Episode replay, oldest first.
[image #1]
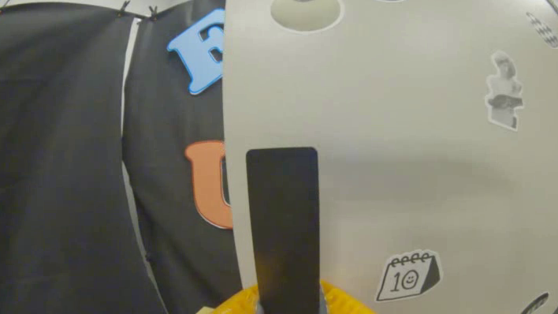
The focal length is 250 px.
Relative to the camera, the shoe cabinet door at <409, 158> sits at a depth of 15.1 centimetres.
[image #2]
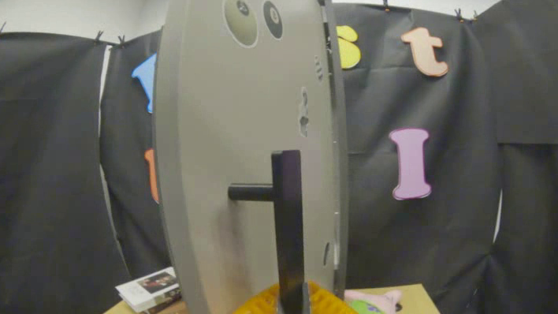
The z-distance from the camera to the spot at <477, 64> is 70.9 centimetres.
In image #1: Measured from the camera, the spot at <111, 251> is 75.0 centimetres away.
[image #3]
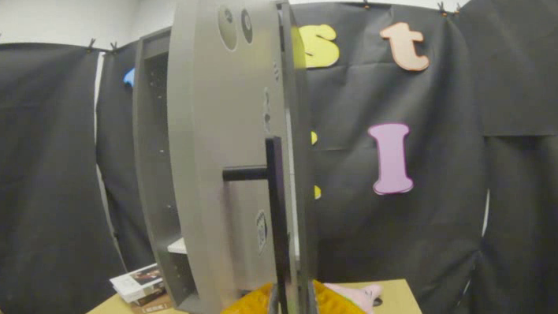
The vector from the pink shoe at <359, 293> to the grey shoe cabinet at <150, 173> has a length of 62.0 centimetres.
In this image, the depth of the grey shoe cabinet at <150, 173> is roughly 54.7 centimetres.
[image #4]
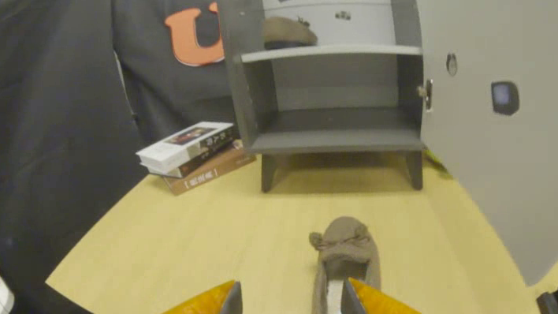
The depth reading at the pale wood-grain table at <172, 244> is 42.8 centimetres.
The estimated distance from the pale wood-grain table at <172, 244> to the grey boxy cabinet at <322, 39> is 66.9 centimetres.
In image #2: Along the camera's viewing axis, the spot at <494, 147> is 69.2 centimetres out.
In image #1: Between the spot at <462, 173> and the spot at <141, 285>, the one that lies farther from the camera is the spot at <141, 285>.
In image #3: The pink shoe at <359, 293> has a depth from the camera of 53.0 centimetres.
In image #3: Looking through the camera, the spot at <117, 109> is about 101.6 centimetres away.
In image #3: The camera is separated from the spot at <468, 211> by 73.1 centimetres.
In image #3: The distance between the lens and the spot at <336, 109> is 84.6 centimetres.
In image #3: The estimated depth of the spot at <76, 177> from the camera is 87.0 centimetres.
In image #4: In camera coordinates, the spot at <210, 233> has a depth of 45.3 centimetres.
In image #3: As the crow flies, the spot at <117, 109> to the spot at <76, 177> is 41.3 centimetres.
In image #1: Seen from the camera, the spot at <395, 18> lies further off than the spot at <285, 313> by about 3.2 centimetres.
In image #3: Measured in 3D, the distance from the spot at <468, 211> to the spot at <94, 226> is 158.6 centimetres.
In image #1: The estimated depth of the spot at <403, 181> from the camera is 15.1 centimetres.
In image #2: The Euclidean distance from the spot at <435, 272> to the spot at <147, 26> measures 193.0 centimetres.
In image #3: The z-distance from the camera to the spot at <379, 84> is 81.7 centimetres.
